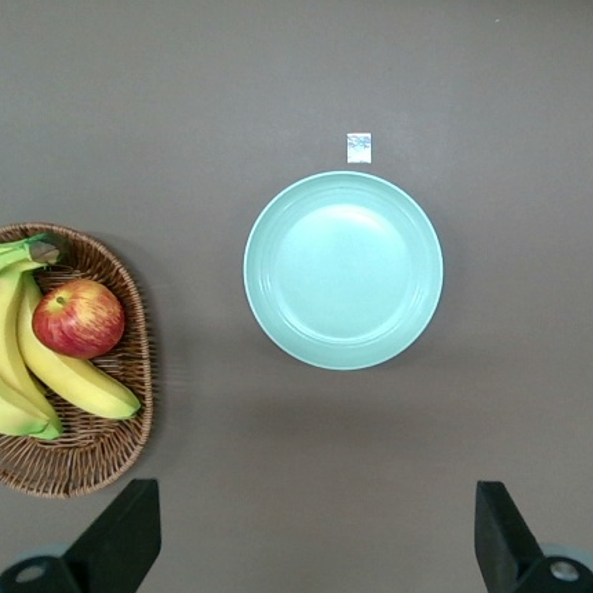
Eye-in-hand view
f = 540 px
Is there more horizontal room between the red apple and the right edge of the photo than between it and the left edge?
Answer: yes
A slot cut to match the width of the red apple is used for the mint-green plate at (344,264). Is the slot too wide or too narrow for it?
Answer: too narrow
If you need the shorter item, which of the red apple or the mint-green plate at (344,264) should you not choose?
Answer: the mint-green plate
